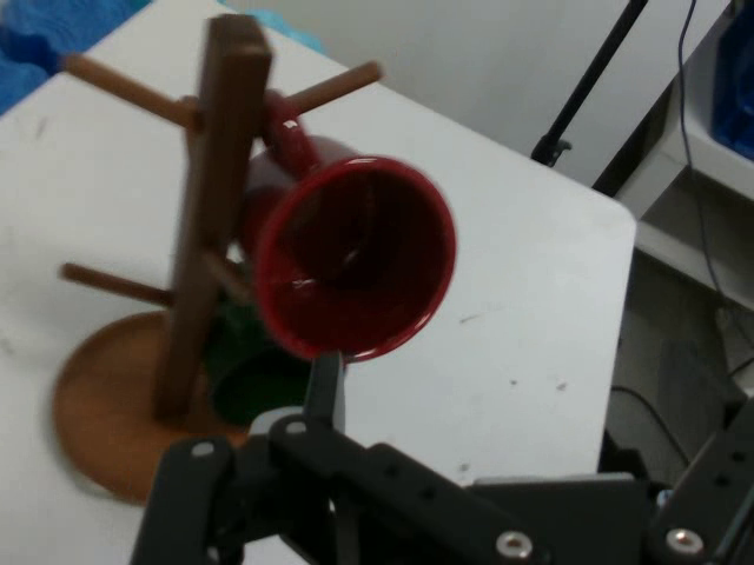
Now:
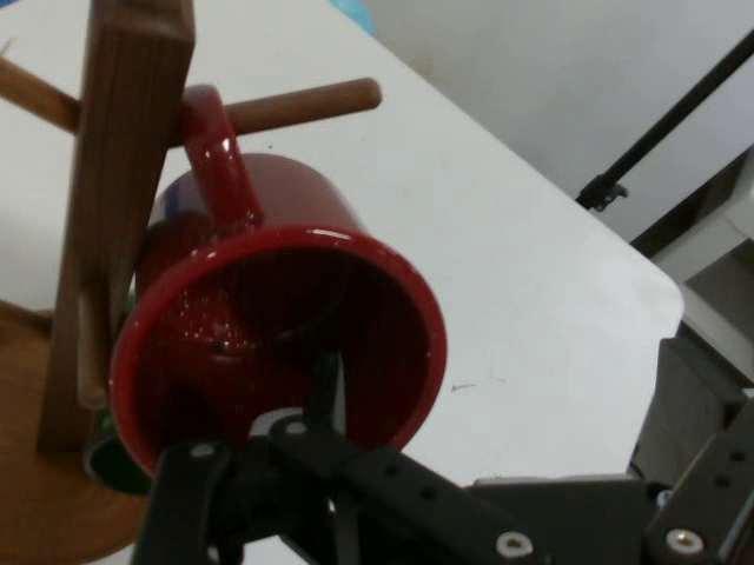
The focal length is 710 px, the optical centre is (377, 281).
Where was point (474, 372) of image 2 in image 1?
[476, 305]
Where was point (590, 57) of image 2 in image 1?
[515, 37]
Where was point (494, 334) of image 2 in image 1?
[485, 274]
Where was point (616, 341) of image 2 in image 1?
[585, 262]
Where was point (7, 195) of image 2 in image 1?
[80, 237]
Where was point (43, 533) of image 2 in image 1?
hidden
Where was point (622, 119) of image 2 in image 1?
[554, 86]
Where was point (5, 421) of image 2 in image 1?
[130, 400]
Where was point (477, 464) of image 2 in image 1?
[494, 372]
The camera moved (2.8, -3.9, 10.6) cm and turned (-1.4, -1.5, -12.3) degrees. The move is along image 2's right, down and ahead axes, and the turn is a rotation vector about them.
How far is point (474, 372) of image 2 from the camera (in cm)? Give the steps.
Same point in image 1: (476, 305)
Lens distortion: small
Without the rotation = (476, 305) rotated by (1.4, 1.5, 12.3) degrees = (489, 310)
Disparity in y = 310 - 372 = -62 px
Pixels from centre = 310 - 281 = 29 px
Depth = (focal length * move down - pixels from centre * move ahead) / disparity = (710 * (-3.9) - 29 * 10.6) / (-62) = (-2769 - 307.4) / (-62) = -3076.4 / (-62) = 49.6 cm
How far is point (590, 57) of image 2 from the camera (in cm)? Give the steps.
Same point in image 1: (515, 37)
Lens distortion: small
Without the rotation = (515, 37) rotated by (1.4, 1.5, 12.3) degrees = (587, 54)
Disparity in x = 587 - 590 = -3 px, too small to triangulate
Depth: about 93.9 cm
